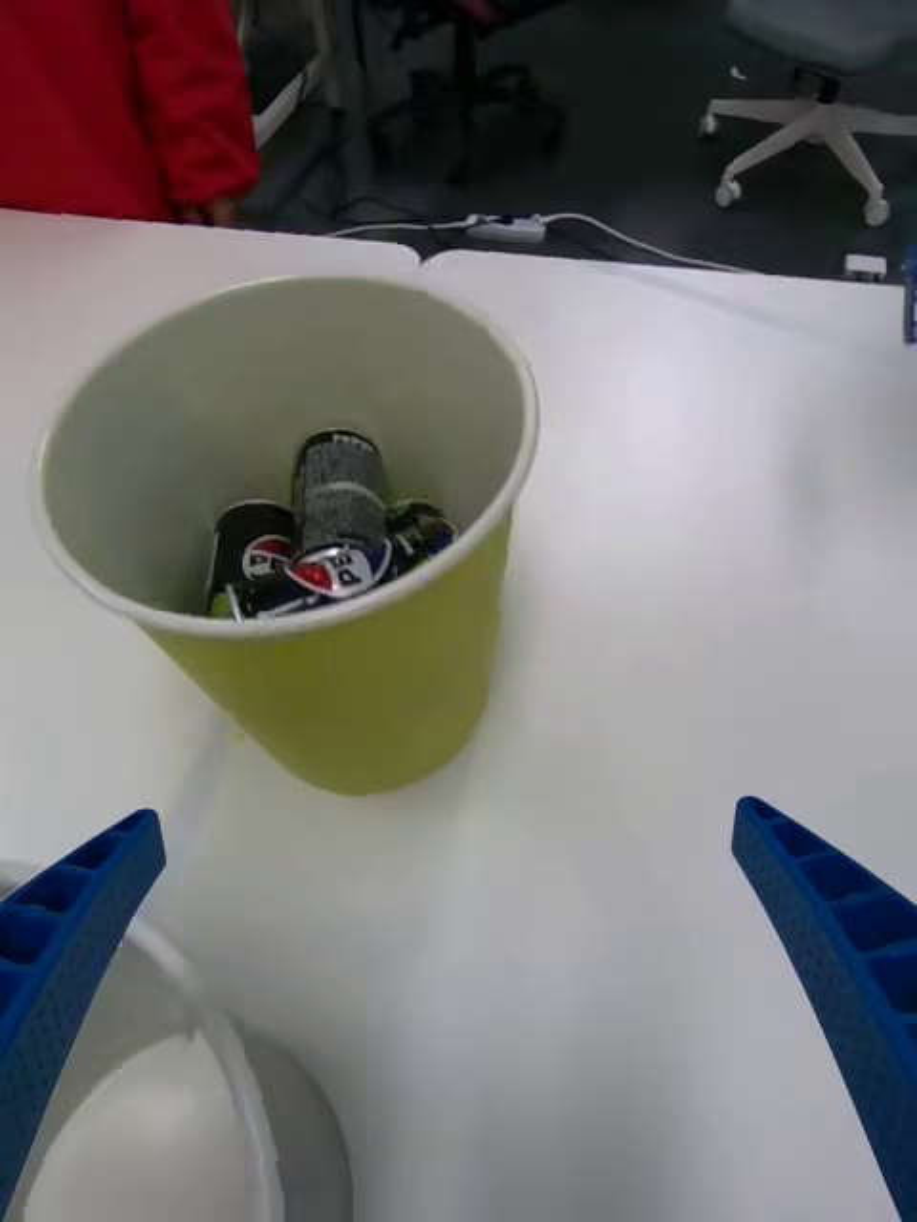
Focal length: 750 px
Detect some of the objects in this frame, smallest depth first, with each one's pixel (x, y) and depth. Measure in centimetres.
1. black pepsi can: [333, 573]; 33.5 cm
2. yellow-green bucket: [205, 409]; 38.0 cm
3. black pepsi can: [339, 484]; 38.0 cm
4. black pepsi can: [253, 539]; 38.2 cm
5. white power strip: [856, 266]; 202.7 cm
6. white power strip: [528, 230]; 219.0 cm
7. black office chair: [469, 88]; 247.2 cm

